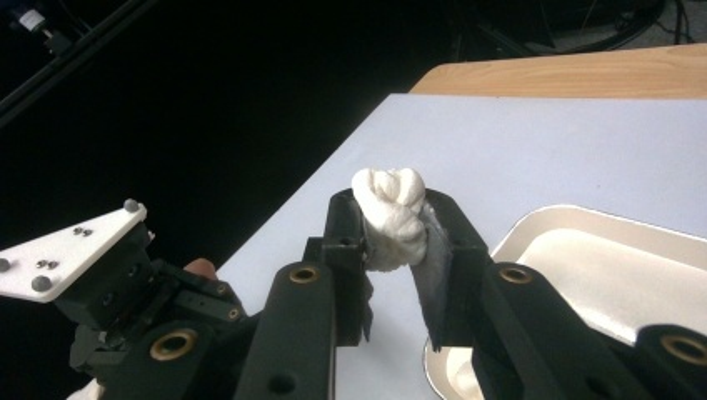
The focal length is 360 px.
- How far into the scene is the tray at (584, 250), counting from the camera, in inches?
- about 9.3 in
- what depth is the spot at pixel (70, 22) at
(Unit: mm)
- about 830 mm
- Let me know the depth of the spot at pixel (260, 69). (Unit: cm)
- about 102.5 cm
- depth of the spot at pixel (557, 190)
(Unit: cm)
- about 28.0 cm
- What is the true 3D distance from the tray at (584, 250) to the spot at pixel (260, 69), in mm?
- about 977 mm
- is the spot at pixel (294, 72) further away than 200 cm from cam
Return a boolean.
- false
